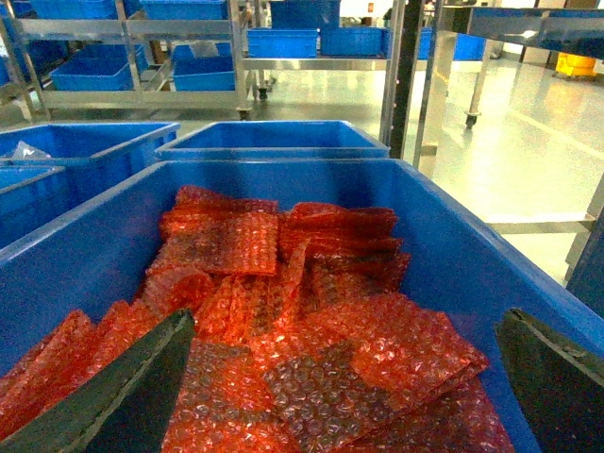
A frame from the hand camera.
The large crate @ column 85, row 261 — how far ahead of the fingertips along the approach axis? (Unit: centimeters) 19.0
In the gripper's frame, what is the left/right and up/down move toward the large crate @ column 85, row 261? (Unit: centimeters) left: 20.5 and down: 11.3
